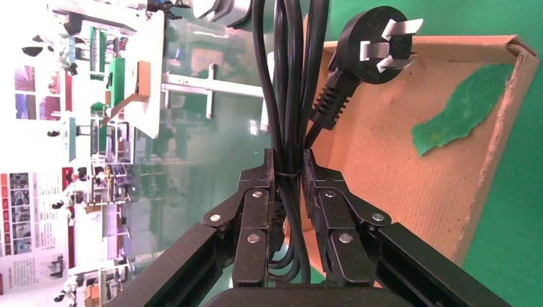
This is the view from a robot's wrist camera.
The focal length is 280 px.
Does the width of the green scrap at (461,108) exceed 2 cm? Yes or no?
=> Yes.
